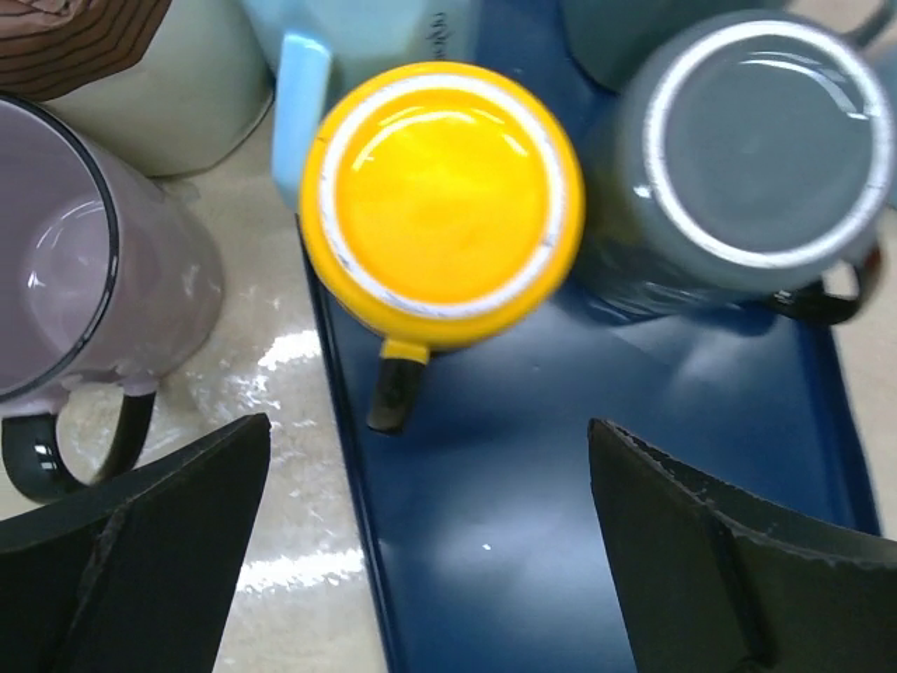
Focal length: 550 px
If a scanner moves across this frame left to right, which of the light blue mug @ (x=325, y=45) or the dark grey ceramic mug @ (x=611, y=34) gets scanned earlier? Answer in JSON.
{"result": "the light blue mug"}

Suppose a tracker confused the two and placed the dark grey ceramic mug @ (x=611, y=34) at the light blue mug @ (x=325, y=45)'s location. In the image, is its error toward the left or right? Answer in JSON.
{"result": "left"}

